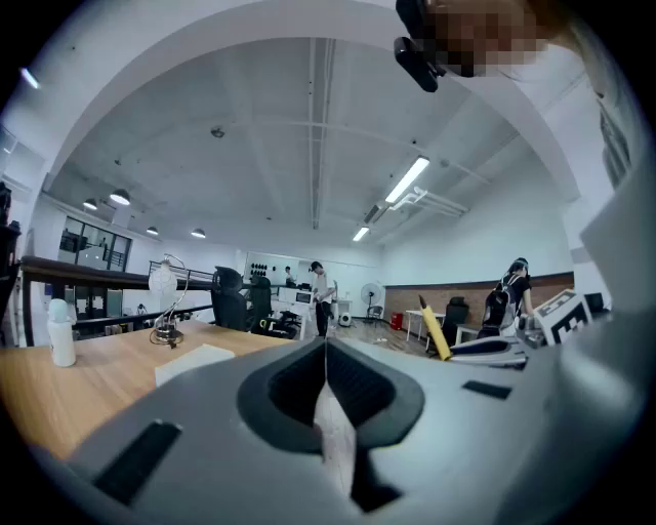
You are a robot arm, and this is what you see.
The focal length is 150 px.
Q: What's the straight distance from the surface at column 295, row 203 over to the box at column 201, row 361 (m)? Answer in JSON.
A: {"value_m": 4.4}
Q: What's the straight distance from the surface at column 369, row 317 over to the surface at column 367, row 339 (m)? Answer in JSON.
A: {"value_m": 2.1}
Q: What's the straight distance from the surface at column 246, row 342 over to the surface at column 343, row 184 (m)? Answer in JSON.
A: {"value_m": 3.4}
